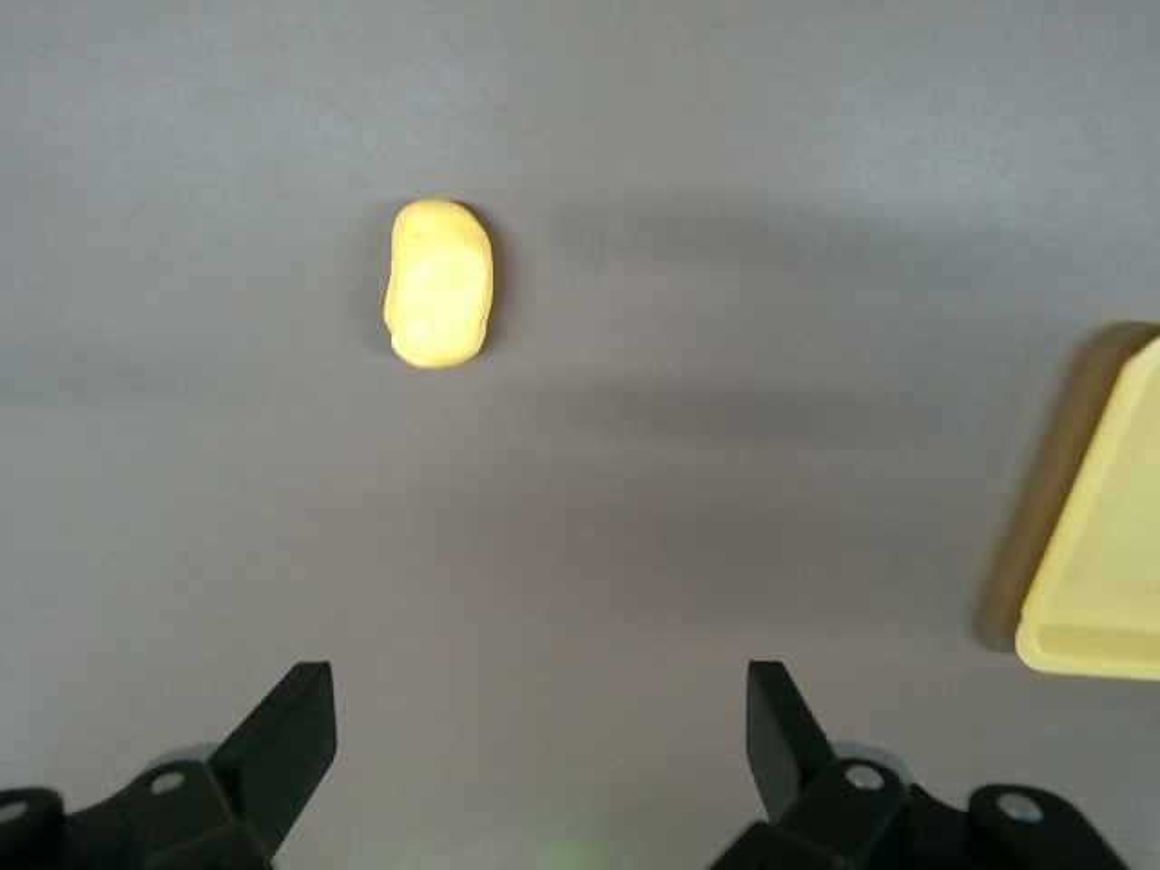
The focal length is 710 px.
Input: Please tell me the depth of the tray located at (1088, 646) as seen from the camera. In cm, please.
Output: 52.2cm.
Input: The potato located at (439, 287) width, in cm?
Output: 5.5cm.
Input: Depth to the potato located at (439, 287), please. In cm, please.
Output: 36.3cm.
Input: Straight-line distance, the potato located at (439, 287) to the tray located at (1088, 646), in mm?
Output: 533mm.
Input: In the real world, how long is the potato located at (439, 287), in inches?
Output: 3.5in.
